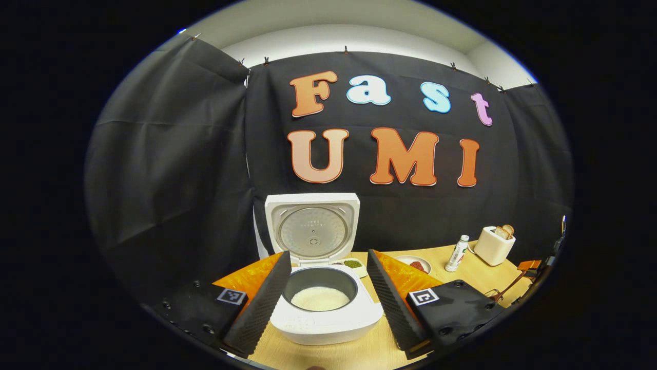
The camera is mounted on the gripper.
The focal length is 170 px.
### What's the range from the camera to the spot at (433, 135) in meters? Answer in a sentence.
Relative to the camera, the spot at (433, 135) sits at a depth of 0.697 m.

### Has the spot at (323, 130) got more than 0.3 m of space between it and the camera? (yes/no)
yes

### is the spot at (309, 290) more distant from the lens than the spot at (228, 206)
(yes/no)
no

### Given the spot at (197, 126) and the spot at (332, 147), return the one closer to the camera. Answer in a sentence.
Between the spot at (332, 147) and the spot at (197, 126), the nearer to the camera turns out to be the spot at (197, 126).

